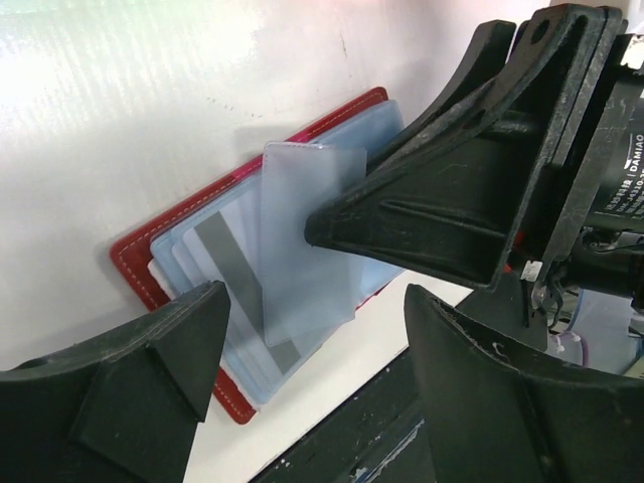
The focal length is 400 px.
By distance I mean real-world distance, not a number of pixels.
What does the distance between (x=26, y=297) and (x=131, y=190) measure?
0.049 m

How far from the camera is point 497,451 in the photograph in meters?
0.067

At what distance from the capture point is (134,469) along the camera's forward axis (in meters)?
0.081

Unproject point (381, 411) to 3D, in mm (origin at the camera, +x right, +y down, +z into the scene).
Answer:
(37, 111, 263)

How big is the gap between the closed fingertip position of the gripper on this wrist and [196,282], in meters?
0.049

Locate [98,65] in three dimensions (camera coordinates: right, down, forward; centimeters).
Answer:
(-7.8, -6.1, 13.3)

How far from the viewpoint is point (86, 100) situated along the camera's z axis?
132 mm

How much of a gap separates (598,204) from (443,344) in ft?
0.348

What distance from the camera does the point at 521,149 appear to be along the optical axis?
143 mm

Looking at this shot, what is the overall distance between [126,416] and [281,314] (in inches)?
4.41

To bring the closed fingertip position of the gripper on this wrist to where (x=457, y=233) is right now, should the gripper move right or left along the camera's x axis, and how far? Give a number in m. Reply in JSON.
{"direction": "right", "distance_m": 0.058}

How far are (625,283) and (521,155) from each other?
0.295m

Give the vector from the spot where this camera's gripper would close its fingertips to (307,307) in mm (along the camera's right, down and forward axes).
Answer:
(-5, 14, 44)

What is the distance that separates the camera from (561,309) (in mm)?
413

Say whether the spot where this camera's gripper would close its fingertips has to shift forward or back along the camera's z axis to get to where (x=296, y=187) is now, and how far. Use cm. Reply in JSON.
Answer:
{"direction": "forward", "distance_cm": 3.0}

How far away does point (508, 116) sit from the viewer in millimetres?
136

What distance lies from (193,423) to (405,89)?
0.660 feet

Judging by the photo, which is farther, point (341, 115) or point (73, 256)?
point (341, 115)

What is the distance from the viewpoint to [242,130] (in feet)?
0.555

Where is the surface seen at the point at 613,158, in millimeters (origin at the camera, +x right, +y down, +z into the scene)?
(105, -32, 143)

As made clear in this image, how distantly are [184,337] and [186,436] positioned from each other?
0.028 metres

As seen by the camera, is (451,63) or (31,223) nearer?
(31,223)

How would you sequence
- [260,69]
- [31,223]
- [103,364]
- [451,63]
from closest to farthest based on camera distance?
[103,364] < [31,223] < [260,69] < [451,63]

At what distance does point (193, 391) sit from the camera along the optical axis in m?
0.111

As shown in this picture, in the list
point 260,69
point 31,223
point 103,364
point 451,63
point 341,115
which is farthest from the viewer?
point 451,63

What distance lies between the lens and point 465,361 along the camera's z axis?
0.264 feet

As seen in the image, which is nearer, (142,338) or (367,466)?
(142,338)
